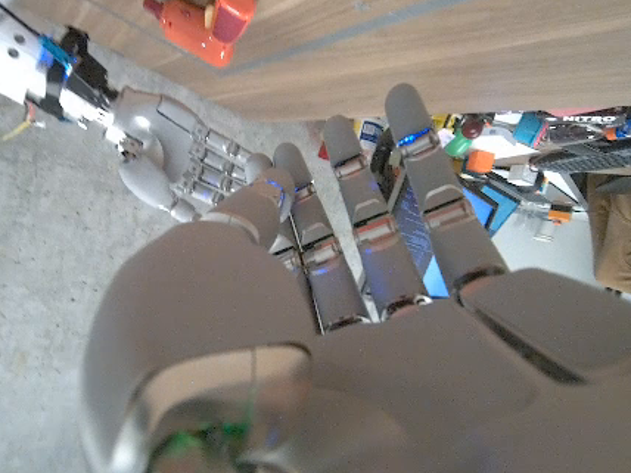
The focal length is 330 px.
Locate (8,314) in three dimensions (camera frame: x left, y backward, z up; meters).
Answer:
(0.714, -0.656, -0.167)

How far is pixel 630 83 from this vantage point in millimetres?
427

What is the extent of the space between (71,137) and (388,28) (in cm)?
72.7

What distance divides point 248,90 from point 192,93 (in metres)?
0.235

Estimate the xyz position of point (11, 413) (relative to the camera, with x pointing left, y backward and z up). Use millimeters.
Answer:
(744, -686, -398)

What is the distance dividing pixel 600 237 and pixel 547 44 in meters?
1.431

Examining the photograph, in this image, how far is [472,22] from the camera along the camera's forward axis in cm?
38.2

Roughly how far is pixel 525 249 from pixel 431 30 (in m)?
2.024

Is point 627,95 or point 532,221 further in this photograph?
point 532,221

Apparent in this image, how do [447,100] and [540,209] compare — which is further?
[540,209]

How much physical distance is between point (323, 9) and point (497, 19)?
0.186 meters

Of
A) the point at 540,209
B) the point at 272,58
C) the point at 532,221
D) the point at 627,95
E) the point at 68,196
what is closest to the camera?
the point at 627,95

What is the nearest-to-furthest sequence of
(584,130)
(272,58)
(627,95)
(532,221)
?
(627,95), (272,58), (584,130), (532,221)

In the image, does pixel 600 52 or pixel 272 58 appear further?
pixel 272 58

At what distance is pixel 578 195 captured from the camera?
5.004 ft

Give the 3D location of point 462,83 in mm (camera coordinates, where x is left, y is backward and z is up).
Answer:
(-203, -508, 200)

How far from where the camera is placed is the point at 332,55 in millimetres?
510

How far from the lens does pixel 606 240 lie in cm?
145.2

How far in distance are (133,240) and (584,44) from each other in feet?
3.023

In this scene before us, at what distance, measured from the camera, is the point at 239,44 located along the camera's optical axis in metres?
0.543

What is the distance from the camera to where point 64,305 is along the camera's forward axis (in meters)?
0.739

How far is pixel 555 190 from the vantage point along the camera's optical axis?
152.9cm

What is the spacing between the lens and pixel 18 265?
66.0 cm
